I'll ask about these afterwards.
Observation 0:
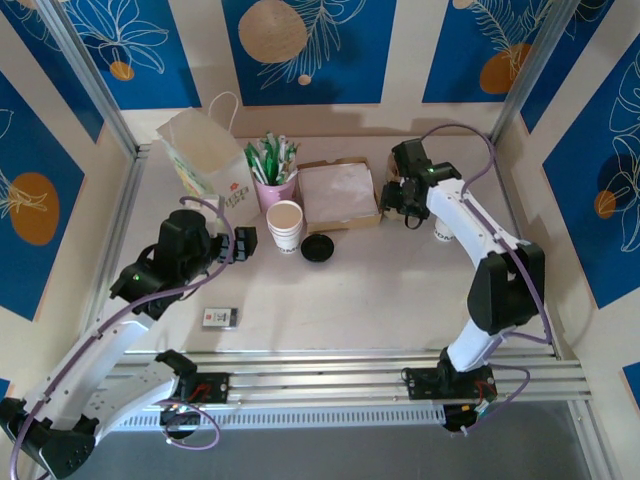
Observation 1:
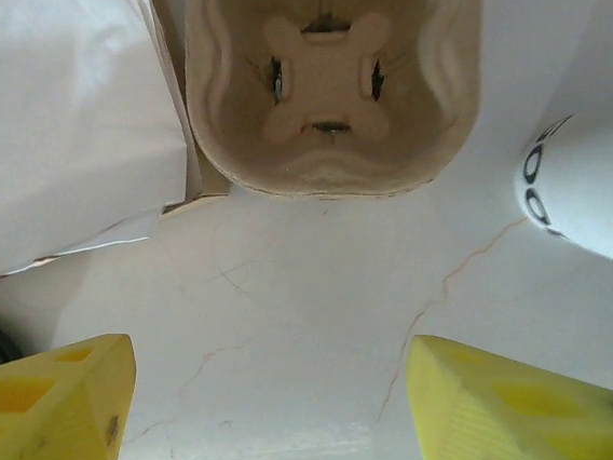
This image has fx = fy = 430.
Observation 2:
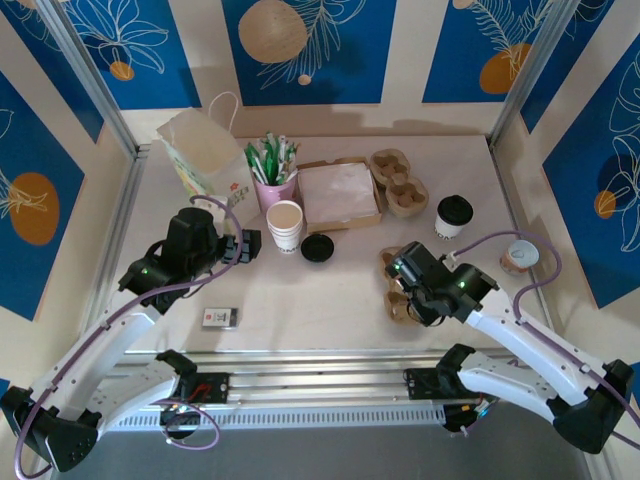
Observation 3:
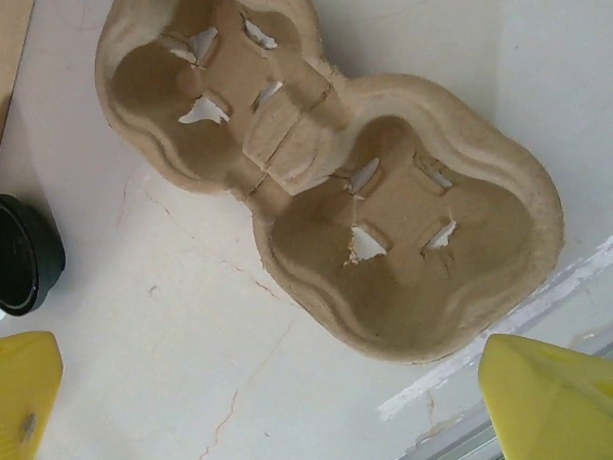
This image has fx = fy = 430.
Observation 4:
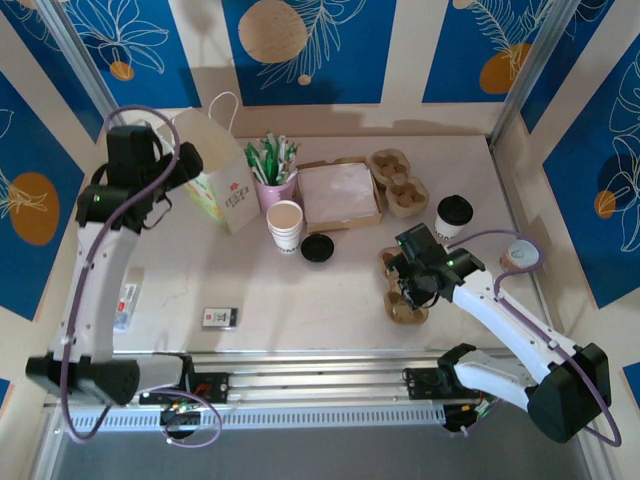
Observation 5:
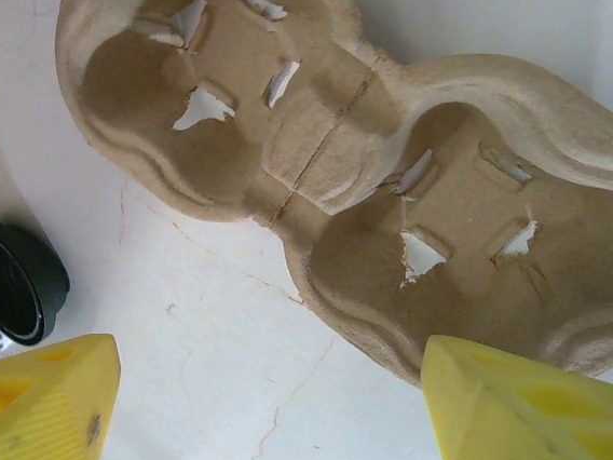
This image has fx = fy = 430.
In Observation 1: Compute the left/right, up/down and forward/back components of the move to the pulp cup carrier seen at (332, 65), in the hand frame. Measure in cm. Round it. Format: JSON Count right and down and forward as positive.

{"right_cm": 3, "down_cm": -4, "forward_cm": 13}

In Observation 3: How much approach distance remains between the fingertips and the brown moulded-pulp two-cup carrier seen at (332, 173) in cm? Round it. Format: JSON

{"result_cm": 10}

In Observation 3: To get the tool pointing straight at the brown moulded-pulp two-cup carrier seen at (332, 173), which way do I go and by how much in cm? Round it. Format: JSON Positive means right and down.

{"right_cm": 3, "down_cm": 0}

